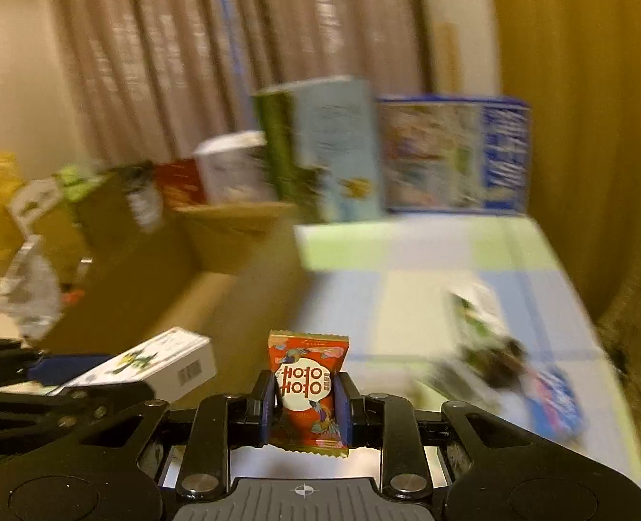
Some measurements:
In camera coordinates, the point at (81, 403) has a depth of 12 centimetres.
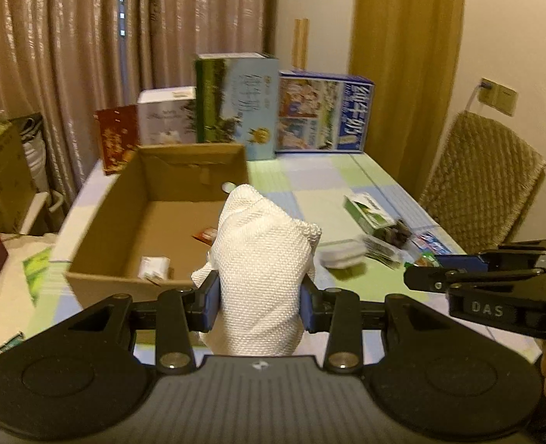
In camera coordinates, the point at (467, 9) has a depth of 68 centimetres.
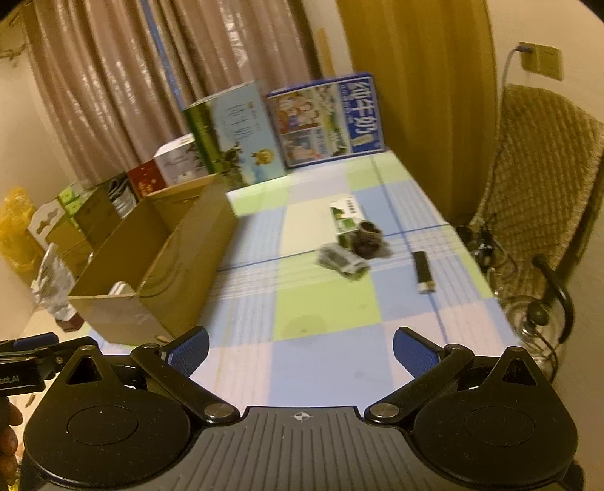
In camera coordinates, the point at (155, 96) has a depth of 130 centimetres.
